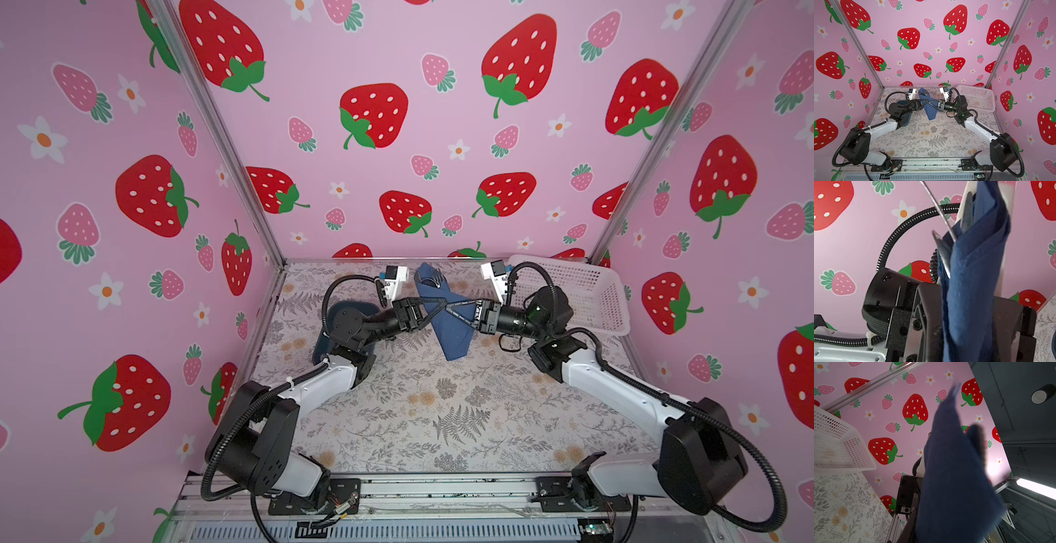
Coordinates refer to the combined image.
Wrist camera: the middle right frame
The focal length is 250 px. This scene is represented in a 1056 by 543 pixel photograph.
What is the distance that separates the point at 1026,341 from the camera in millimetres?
170

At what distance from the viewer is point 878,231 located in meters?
0.688

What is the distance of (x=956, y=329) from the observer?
79 millimetres

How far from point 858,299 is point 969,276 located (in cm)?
69.7

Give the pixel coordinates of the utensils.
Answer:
(938, 209)

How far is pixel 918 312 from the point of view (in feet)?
0.529

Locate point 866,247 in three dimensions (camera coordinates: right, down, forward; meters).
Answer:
(-0.182, -0.062, 0.699)

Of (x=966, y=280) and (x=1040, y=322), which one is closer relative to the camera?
(x=966, y=280)

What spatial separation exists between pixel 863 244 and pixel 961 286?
2.139 feet

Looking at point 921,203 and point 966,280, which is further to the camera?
point 921,203

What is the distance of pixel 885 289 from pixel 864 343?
115 mm

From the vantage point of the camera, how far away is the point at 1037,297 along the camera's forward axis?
726 millimetres

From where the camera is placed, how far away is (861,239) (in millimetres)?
694

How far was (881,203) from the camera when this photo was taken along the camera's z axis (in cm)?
67.0

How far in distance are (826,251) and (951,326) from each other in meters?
0.693

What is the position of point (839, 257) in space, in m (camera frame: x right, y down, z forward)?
(-0.255, -0.036, 0.707)

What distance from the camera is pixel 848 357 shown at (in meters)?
0.334
